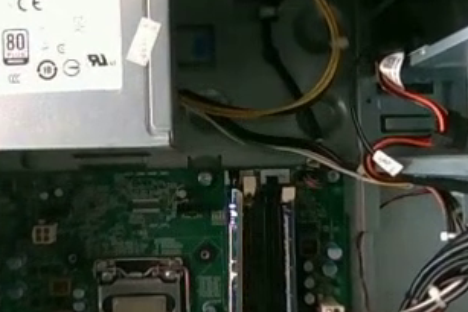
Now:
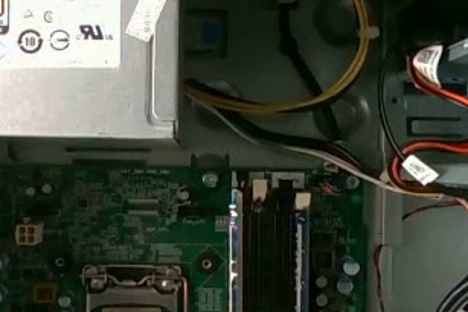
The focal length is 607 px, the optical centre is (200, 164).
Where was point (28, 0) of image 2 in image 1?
[44, 35]
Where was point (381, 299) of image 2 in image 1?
[363, 279]
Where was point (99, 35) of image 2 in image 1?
[104, 62]
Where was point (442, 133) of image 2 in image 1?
[413, 128]
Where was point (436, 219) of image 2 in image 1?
[411, 206]
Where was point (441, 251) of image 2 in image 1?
[416, 234]
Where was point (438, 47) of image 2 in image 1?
[399, 54]
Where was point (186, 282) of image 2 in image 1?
[187, 271]
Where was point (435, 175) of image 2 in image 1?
[400, 167]
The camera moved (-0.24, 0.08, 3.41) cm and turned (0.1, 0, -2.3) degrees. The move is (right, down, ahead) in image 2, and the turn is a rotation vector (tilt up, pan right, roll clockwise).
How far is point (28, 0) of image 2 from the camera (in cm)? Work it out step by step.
In image 1: (44, 35)
Lens distortion: small
With the camera's turn undone = (44, 35) rotated by (-0.1, 0, 2.3) degrees = (49, 30)
Parallax in y = 30 - 0 = 30 px
Pixels from centre = 30 - 164 = -134 px
Depth = (focal length * move down - pixels from centre * move ahead) / parallax = (607 * 0.08 - (-134) * 3.41) / 30 = (48.56 - (-456.94)) / 30 = 505.5 / 30 = 16.9 cm
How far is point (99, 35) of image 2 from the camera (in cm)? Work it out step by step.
In image 1: (104, 62)
Lens distortion: small
With the camera's turn undone = (104, 62) rotated by (-0.1, 0, 2.3) degrees = (108, 59)
Parallax in y = 59 - 35 = 24 px
Pixels from centre = 59 - 164 = -105 px
Depth = (focal length * move down - pixels from centre * move ahead) / parallax = (607 * 0.08 - (-105) * 3.41) / 24 = (48.56 - (-358.05)) / 24 = 406.61 / 24 = 16.9 cm
